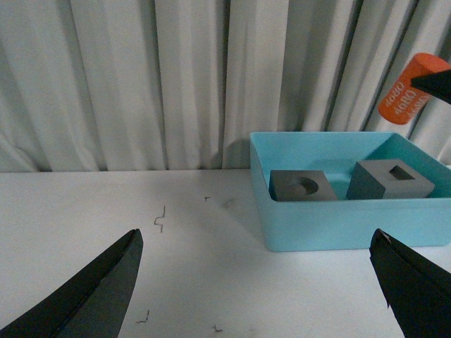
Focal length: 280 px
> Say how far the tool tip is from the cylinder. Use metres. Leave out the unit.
0.279
